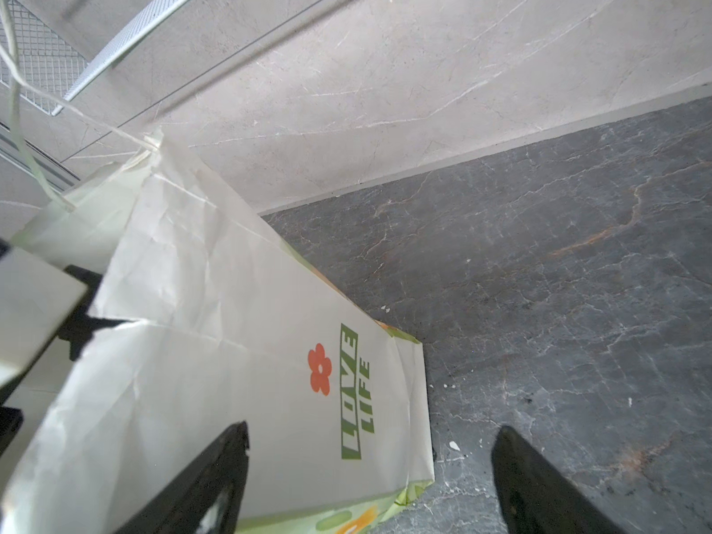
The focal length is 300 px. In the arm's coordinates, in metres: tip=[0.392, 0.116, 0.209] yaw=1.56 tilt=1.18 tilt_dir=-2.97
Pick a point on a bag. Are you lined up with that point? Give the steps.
Bag: at (242, 340)
Where the gripper would land if it went straight down: (469, 486)
Offset right in the image ~ -0.044 m
Offset up in the image ~ 0.033 m
Image right, in the arm's axes = (cos(yaw), sin(yaw)) = (cos(1.56), sin(1.56)) = (0.011, 1.000)
Image up, in the arm's axes = (-sin(yaw), cos(yaw)) = (-1.000, 0.011)
Move = offset right * image right + offset up * image up = -0.044 * (0.011, 1.000) + 0.033 * (-1.000, 0.011) = (-0.033, -0.044) m
New position = tip + move = (0.392, 0.116) + (-0.033, -0.044) = (0.359, 0.072) m
Distance to move = sqrt((-0.033)**2 + (-0.044)**2) = 0.055 m
Lined up (within 0.02 m)? 0.055 >= 0.02, so no
